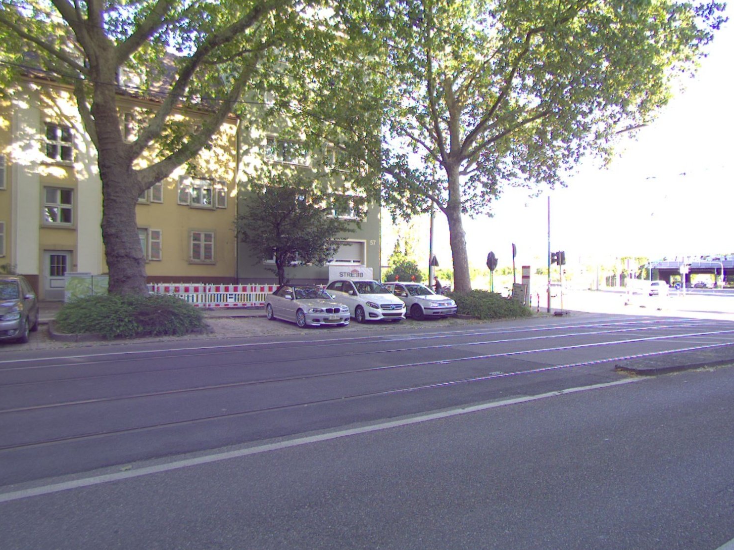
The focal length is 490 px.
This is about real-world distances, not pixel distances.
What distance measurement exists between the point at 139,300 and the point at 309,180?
18.0m

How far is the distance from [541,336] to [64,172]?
22.6 m

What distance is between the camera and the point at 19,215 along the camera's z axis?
22.0 m

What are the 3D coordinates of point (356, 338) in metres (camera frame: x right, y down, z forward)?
(-0.25, 1.44, 11.54)

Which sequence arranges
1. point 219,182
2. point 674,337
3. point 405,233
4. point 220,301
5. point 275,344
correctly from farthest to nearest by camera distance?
point 405,233
point 219,182
point 220,301
point 674,337
point 275,344

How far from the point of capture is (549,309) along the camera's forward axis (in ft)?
75.9

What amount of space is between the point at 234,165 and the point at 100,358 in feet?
69.4

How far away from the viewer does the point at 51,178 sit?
74.6ft

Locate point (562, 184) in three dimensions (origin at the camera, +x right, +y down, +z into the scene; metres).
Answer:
(9.38, -4.17, 23.54)

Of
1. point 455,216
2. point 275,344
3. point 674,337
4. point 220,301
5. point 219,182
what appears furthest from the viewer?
point 219,182

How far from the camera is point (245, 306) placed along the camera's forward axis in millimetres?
21281

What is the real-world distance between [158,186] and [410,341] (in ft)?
65.0

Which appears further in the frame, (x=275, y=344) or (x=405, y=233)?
(x=405, y=233)

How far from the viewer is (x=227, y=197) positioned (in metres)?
27.7

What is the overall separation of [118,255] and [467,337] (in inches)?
394

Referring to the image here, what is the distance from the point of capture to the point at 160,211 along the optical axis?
25.6 meters

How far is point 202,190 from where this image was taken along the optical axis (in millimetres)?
27267

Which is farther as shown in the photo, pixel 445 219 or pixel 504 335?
pixel 445 219

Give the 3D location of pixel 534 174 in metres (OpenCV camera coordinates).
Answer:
(8.89, -5.15, 26.09)

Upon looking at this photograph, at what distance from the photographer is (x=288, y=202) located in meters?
24.3

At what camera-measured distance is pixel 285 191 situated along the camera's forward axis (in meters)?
26.1

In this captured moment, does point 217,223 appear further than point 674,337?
Yes

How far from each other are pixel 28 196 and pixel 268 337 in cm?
1752
